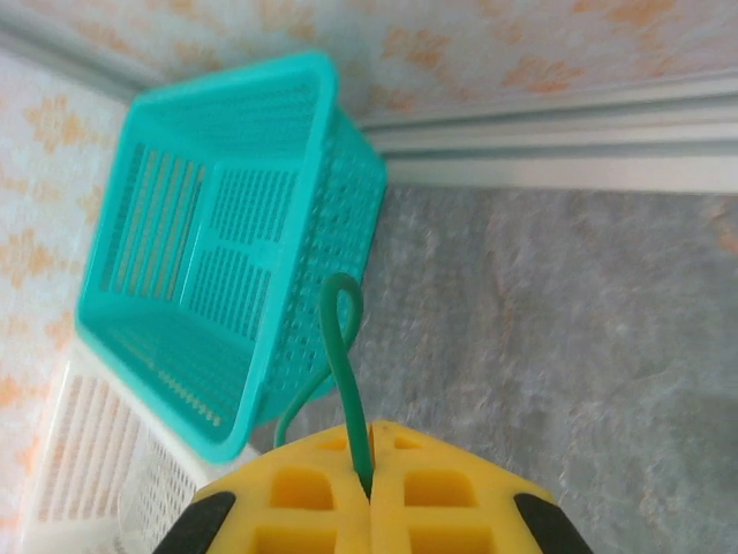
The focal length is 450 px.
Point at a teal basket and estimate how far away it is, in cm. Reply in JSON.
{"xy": [247, 187], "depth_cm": 49.2}
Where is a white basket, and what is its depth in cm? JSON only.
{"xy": [117, 478], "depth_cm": 53.1}
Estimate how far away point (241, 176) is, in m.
0.505
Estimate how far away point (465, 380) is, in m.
0.286
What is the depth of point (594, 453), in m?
0.231
